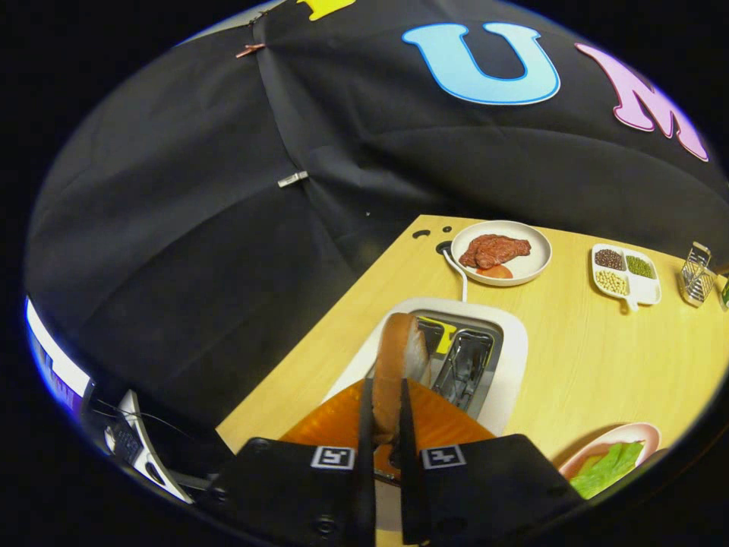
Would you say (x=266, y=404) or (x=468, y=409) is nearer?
(x=468, y=409)

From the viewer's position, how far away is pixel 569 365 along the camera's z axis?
8.68 inches

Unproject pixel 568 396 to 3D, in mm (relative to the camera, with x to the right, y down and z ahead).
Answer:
(245, 171, 189)

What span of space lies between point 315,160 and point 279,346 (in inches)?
27.56

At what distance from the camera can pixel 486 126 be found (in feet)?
1.324

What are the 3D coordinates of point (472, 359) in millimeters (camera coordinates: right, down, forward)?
(69, 64, 141)

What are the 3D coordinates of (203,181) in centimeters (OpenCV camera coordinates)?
(-44.6, -28.9, 52.8)

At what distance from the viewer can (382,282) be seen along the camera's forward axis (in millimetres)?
493

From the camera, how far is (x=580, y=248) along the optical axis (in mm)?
366

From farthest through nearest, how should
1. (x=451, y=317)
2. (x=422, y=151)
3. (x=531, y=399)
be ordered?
(x=422, y=151)
(x=531, y=399)
(x=451, y=317)

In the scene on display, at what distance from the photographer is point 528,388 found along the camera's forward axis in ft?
0.742

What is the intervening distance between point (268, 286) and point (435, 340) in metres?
0.656

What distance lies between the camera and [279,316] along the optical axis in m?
0.757

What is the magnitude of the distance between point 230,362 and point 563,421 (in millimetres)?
800

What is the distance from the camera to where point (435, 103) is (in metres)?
0.427

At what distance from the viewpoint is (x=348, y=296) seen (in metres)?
0.492

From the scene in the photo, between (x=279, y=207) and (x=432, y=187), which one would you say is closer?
(x=432, y=187)

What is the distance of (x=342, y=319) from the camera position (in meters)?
0.444

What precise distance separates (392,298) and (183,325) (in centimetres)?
56.4

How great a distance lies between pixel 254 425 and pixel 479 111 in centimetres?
80.4

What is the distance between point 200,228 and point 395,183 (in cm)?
56.0

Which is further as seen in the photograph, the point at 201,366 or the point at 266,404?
the point at 201,366

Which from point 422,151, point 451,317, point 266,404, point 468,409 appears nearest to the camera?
point 468,409
